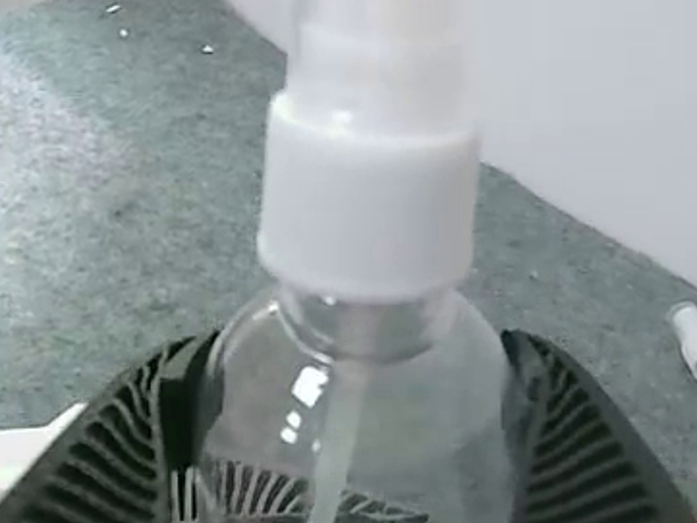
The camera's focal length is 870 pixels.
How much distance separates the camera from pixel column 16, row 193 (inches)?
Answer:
roughly 19.7 in
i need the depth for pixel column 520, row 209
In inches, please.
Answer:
roughly 22.8 in
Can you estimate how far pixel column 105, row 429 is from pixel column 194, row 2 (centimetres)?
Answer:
roughly 61.6 cm
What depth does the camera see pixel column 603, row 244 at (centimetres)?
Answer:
roughly 56.2 cm
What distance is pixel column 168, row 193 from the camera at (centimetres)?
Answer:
roughly 50.5 cm
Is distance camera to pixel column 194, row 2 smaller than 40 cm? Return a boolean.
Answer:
false
